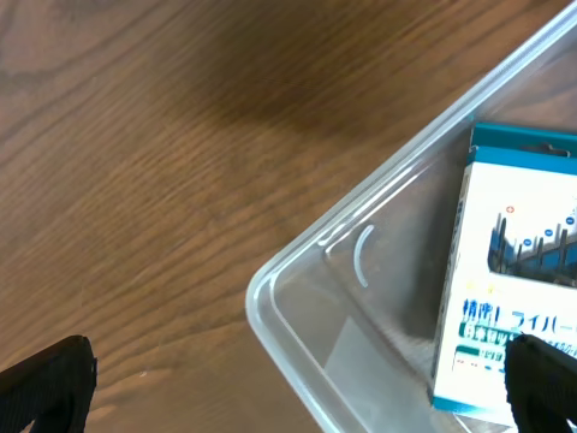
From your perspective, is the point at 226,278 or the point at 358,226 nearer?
the point at 358,226

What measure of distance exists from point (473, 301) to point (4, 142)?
346 millimetres

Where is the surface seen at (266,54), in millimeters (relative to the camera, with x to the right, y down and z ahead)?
(-14, -102, 248)

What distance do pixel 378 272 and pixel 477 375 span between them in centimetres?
8.0

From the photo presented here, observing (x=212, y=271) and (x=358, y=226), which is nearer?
(x=358, y=226)

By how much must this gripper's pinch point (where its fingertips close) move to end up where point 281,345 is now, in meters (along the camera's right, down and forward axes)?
(-0.008, 0.016, 0.056)

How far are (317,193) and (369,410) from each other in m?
0.146

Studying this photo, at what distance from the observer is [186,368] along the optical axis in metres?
0.286

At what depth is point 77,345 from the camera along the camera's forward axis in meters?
0.087

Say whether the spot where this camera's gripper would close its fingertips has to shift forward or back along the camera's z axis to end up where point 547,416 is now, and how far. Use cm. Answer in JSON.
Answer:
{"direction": "back", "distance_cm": 2.7}

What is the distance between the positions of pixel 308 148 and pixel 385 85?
0.195 ft

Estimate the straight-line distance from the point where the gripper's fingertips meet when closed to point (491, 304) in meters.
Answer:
0.126

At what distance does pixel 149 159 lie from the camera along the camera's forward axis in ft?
0.911

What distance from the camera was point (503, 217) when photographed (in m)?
0.180

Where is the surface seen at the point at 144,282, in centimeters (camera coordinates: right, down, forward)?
(-10.3, 4.7, 28.9)

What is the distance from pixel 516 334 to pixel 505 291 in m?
0.021

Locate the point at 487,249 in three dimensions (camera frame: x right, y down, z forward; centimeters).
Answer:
(9.6, 1.6, 18.2)

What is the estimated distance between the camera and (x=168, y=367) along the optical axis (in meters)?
0.290

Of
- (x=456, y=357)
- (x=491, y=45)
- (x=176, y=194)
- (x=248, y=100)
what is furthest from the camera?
(x=176, y=194)

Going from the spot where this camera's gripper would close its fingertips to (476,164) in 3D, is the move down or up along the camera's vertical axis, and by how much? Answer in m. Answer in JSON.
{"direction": "up", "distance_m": 0.060}

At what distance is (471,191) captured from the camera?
185 millimetres

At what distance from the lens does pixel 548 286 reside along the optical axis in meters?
0.172

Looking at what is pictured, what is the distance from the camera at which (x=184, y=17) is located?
26.0 cm

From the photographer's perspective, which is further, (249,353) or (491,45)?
(249,353)

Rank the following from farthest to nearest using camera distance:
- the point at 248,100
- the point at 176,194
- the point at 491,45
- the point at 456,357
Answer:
1. the point at 176,194
2. the point at 248,100
3. the point at 491,45
4. the point at 456,357

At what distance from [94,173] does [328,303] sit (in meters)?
0.192

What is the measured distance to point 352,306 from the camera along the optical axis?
24.7 centimetres
